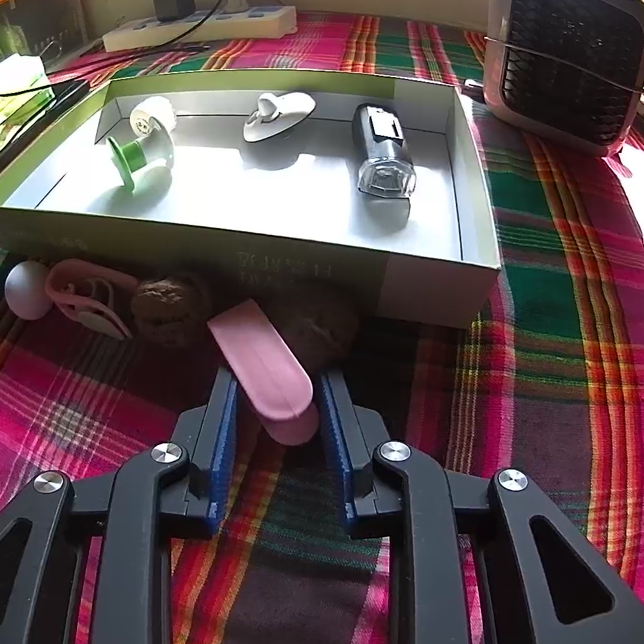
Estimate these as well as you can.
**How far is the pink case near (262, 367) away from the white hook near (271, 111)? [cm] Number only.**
15

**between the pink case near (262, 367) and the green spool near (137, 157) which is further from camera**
green spool

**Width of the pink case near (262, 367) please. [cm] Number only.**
2

